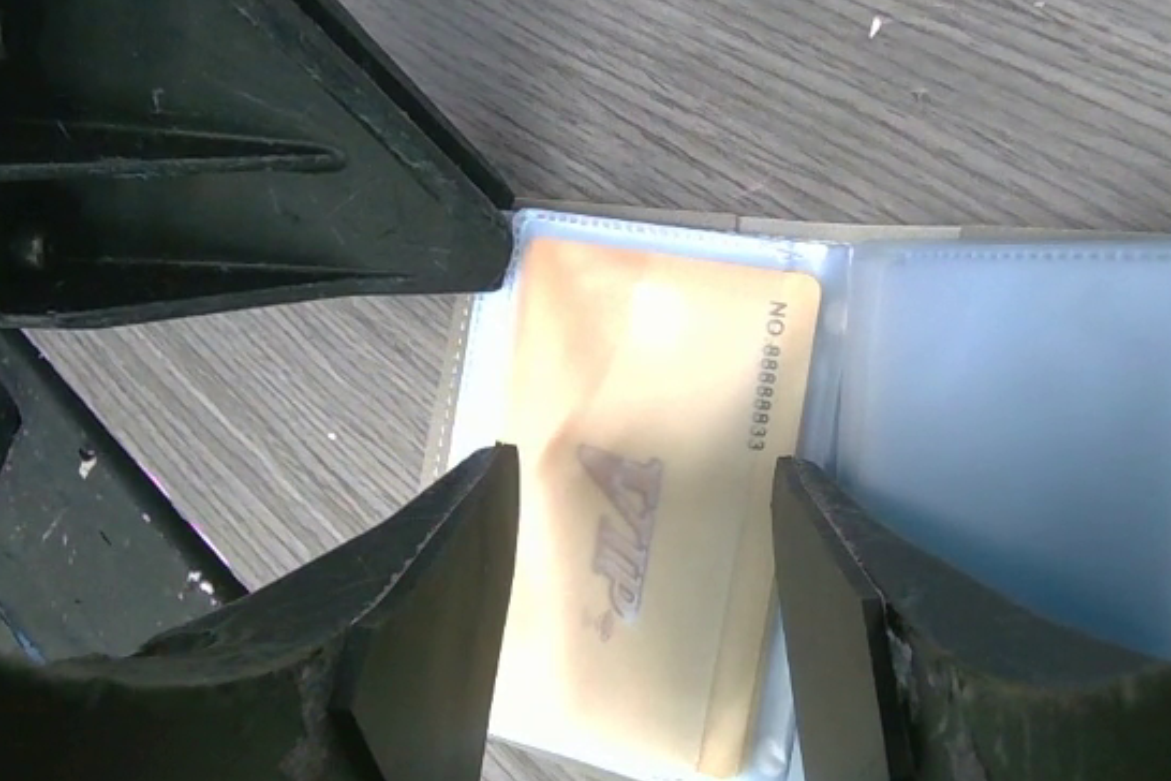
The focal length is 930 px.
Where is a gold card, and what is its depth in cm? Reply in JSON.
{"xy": [665, 337], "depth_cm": 15.4}
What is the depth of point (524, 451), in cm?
16.6
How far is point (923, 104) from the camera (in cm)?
14.6
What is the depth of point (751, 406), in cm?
15.0
